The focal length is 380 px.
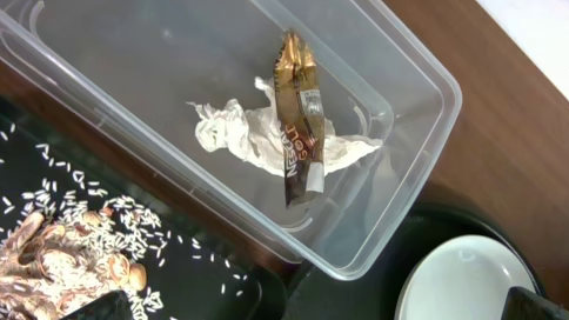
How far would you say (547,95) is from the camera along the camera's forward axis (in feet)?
1.596

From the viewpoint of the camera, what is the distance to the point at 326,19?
0.342m

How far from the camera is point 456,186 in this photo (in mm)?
412

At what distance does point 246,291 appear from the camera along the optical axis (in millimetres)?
320

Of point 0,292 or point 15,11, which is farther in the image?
point 15,11

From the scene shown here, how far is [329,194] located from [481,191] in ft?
0.646

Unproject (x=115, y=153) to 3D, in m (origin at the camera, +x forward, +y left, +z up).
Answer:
(0.311, 0.130, 0.005)

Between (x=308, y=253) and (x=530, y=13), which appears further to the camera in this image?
(x=530, y=13)

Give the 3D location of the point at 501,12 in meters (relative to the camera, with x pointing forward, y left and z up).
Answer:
(0.465, -0.276, 0.188)

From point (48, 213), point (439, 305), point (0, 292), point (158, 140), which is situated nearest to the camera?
point (158, 140)

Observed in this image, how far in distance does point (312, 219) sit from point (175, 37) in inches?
7.73

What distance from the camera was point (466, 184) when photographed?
0.417 meters

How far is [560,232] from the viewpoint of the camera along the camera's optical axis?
0.452 m

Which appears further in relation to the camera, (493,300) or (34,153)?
(493,300)

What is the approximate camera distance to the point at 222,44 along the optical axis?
349 mm

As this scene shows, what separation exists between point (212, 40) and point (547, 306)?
0.327m

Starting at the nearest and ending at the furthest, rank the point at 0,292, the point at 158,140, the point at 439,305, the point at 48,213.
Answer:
1. the point at 158,140
2. the point at 0,292
3. the point at 48,213
4. the point at 439,305

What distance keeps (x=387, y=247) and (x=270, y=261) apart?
11.8 cm

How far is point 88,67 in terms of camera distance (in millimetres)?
311

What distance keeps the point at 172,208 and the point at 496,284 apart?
1.149 ft

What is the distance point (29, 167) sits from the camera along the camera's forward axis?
0.942ft

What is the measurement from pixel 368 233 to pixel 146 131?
15.8 cm

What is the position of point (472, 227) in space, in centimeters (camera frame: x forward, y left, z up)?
(39.3, -20.3, -7.3)
